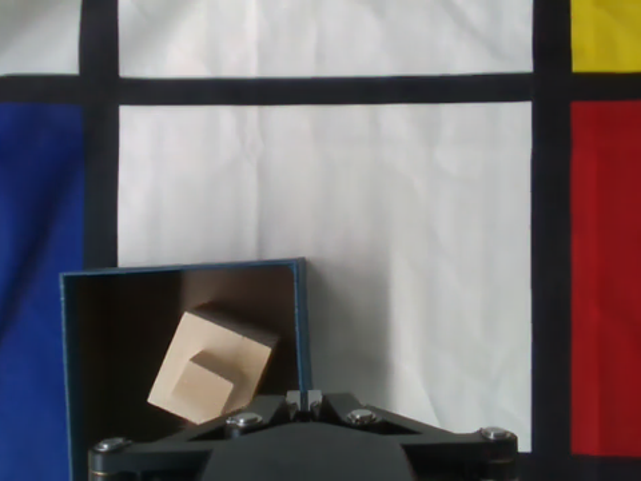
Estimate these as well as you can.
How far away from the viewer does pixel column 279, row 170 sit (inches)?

16.9 inches

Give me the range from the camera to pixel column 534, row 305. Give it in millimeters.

419 millimeters

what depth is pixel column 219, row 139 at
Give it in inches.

17.0 inches

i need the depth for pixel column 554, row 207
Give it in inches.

16.5 inches

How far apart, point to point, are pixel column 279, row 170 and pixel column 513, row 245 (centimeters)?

17.1 centimeters

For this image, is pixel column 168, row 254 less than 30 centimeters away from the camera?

No

